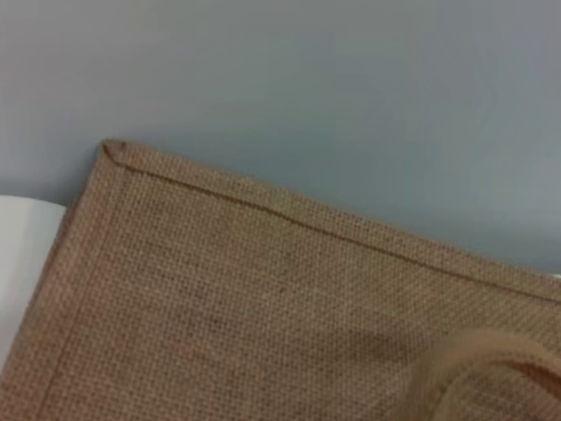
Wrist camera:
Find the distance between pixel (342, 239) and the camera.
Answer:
roughly 25.0 centimetres
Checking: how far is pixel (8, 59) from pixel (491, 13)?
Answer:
roughly 16.9 centimetres
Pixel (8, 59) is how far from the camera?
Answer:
roughly 22.2 centimetres
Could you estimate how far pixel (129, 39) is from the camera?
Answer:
roughly 22.7 centimetres
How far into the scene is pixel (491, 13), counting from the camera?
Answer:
roughly 24.0 centimetres
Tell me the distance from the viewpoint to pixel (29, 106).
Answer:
roughly 23.5 centimetres
